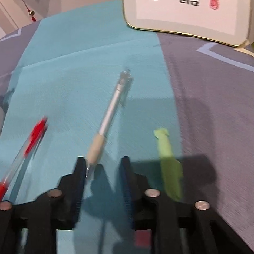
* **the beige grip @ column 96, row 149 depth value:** 15.5 centimetres.
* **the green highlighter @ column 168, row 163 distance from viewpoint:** 13.8 centimetres.
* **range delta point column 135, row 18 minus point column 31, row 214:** 15.6 centimetres.
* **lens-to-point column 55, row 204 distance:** 7.0 centimetres.
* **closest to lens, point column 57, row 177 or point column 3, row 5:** Point column 57, row 177.
